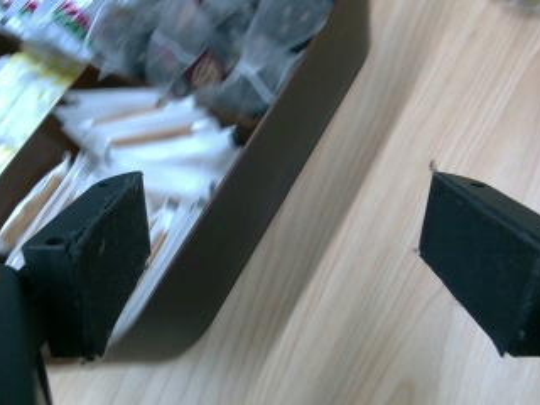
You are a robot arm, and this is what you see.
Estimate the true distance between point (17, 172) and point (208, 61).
roughly 12.3 centimeters
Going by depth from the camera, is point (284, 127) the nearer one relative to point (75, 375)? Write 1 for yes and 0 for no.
1
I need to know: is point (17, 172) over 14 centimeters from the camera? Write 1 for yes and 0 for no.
1
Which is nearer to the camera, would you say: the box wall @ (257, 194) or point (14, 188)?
the box wall @ (257, 194)
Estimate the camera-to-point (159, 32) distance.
roughly 18.1 centimeters
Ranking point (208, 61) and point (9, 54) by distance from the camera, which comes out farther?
point (9, 54)
